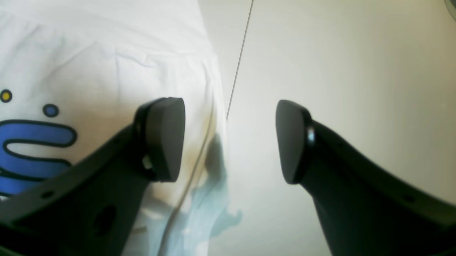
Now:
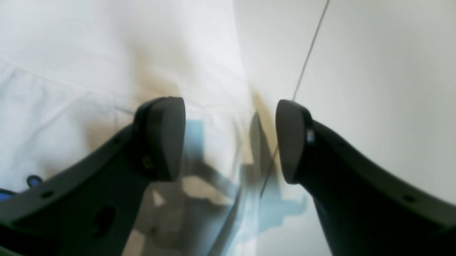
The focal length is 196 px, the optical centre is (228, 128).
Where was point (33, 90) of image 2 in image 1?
[53, 40]
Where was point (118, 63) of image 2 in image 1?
[118, 22]
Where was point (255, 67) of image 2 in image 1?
[213, 29]
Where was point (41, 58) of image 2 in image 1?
[59, 17]
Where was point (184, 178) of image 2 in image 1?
hidden
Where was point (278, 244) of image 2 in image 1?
[242, 152]
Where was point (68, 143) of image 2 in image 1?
[81, 79]
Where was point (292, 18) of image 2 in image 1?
out of view
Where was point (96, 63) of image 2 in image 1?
[101, 22]
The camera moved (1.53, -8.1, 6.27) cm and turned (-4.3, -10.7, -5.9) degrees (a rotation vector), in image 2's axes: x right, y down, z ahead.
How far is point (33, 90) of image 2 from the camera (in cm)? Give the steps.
Same point in image 1: (53, 40)
Lens distortion: small
Without the rotation = (53, 40) rotated by (4.3, 10.7, 5.9) degrees = (114, 20)
Disparity in x = 114 - 33 = 81 px
Pixels from centre = 114 - 228 = -114 px
Depth = (focal length · move right - pixels from centre · move ahead) / disparity = (196 · 1.53 - (-114) · 6.27) / 81 = (299.88 - (-714.78)) / 81 = 1014.66 / 81 = 12.5 cm
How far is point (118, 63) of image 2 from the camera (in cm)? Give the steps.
Same point in image 1: (118, 22)
Lens distortion: small
Without the rotation = (118, 22) rotated by (4.3, 10.7, 5.9) degrees = (170, 3)
Disparity in y = 3 - 63 = -60 px
Pixels from centre = 3 - 128 = -125 px
Depth = (focal length · move down - pixels from centre · move ahead) / disparity = (196 · (-8.1) - (-125) · 6.27) / (-60) = (-1587.6 - (-783.75)) / (-60) = -803.85 / (-60) = 13.4 cm
